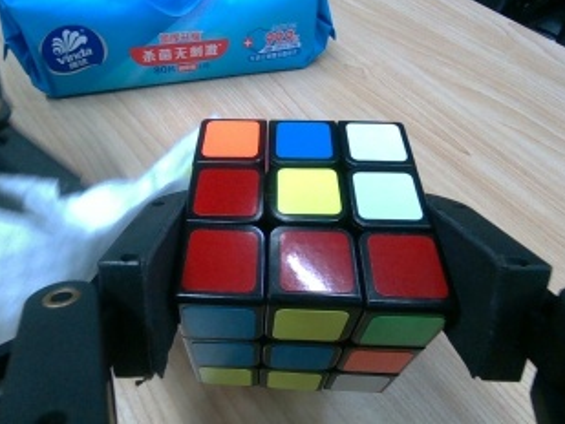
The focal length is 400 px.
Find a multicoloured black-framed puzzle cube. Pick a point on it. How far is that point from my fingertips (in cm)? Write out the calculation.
Where the fingertips would meet: pixel (294, 235), depth ≈ 11.2 cm
Multicoloured black-framed puzzle cube: pixel (313, 289), depth ≈ 7.0 cm
Ahead = object depth - fingertip depth = 7.0 - 11.2 = -4.2 cm
Right of the fingertips ≈ 0.0 cm
Down from the fingertips ≈ 0.7 cm
Total distance = √(ahead² + right² + down²) = √((-4.2)² + 0.0² + 0.7²) = 4.3 cm
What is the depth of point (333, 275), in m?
0.072
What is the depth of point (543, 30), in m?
1.466
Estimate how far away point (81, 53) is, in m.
0.227
